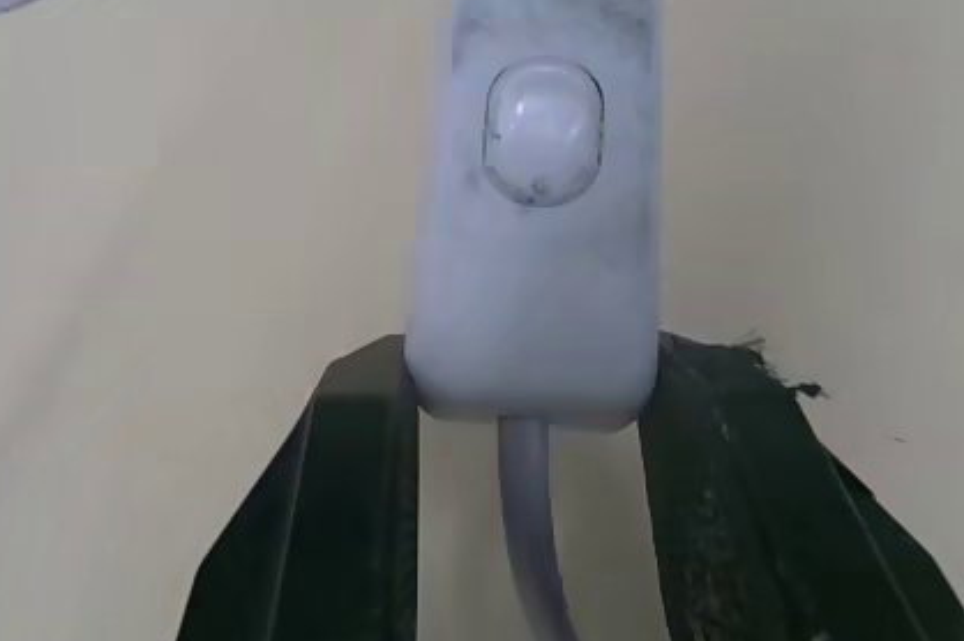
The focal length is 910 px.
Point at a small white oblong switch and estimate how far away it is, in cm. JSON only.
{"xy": [536, 176], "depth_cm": 8.5}
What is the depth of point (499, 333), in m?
0.082
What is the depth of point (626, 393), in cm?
8.2
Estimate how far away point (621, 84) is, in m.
0.088
